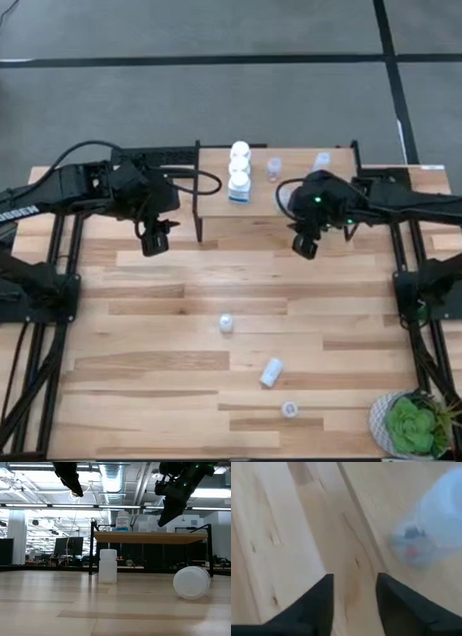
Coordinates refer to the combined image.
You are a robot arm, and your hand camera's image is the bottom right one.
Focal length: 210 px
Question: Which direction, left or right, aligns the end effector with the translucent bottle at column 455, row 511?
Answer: right

